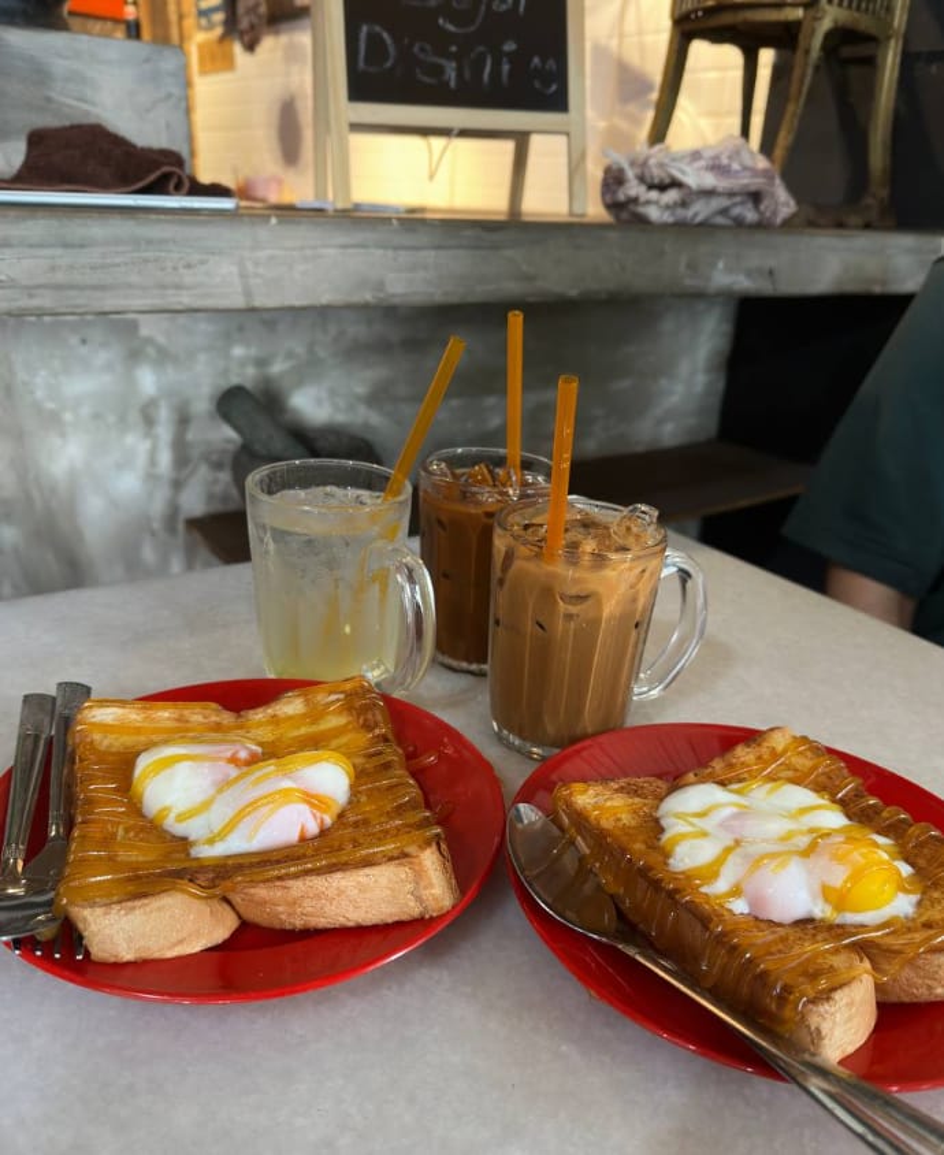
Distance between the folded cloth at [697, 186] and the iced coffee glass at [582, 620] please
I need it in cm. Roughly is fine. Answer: 67
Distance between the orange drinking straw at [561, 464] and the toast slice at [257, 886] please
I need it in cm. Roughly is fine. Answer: 22
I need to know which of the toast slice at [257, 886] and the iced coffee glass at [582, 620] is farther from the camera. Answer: iced coffee glass
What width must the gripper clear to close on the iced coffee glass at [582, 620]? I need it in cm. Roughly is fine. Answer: 10
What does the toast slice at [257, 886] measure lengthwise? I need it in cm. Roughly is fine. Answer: 14
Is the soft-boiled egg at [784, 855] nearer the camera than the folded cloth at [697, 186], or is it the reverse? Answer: soft-boiled egg
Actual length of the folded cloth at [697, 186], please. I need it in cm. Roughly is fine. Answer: 17
